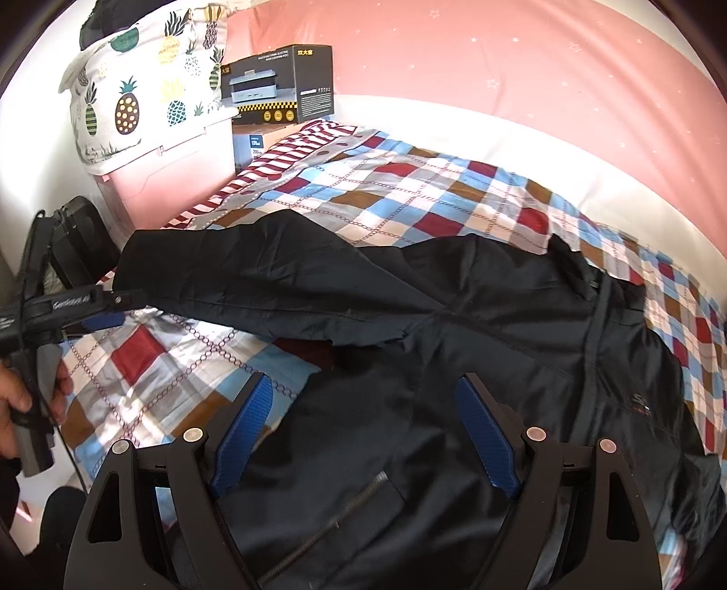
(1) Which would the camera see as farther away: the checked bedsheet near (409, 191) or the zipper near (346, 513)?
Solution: checked bedsheet
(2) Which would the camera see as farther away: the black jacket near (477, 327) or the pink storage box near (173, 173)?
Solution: pink storage box
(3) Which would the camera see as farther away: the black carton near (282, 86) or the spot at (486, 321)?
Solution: black carton near (282, 86)
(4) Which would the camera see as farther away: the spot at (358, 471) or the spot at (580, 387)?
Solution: spot at (580, 387)
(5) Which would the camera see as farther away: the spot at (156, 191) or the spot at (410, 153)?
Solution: spot at (410, 153)
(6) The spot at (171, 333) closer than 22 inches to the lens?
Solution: Yes.
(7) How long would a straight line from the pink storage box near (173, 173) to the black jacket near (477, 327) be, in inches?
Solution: 27.5
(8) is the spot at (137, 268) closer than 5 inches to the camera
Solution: No.
